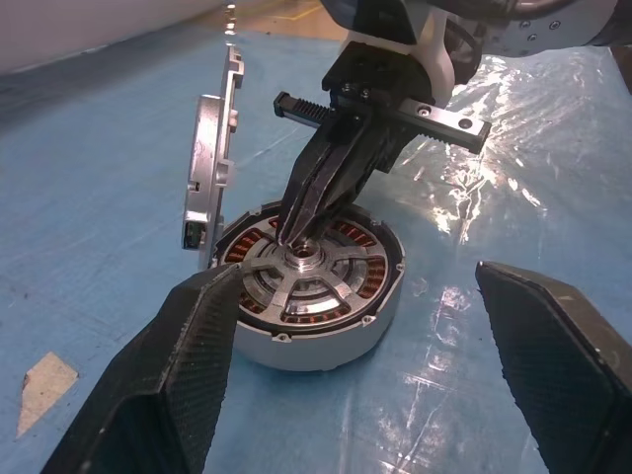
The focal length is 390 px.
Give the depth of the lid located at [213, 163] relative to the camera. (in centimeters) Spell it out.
twelve centimetres
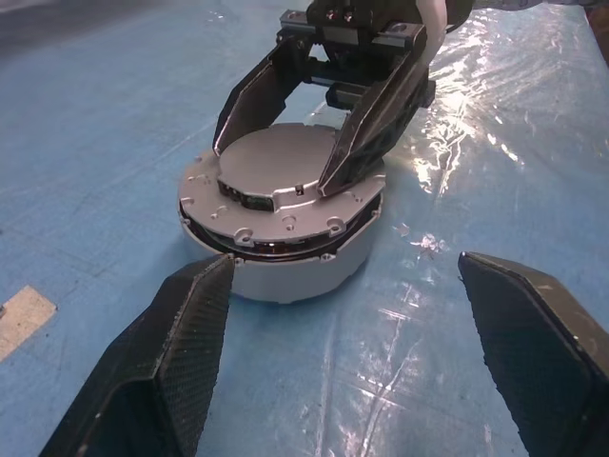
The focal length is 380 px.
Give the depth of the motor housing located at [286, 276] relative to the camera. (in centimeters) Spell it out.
fourteen centimetres
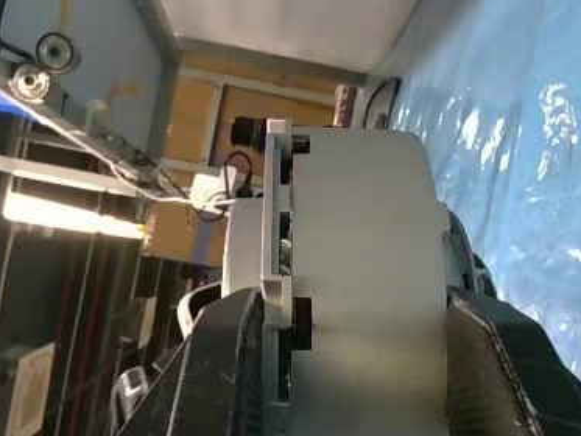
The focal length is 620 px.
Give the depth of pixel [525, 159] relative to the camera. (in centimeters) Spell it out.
thirty-nine centimetres
